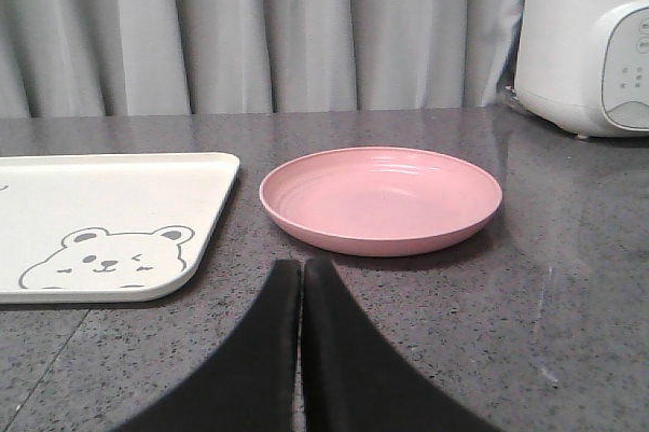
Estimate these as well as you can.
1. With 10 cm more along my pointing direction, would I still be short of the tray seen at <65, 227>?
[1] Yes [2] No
1
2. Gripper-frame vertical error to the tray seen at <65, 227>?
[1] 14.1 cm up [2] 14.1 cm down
2
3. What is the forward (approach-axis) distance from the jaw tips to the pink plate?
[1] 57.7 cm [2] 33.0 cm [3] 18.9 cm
2
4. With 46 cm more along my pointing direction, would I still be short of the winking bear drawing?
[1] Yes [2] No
2
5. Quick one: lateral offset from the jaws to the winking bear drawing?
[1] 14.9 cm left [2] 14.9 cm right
1
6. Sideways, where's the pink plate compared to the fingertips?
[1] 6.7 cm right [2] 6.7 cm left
1
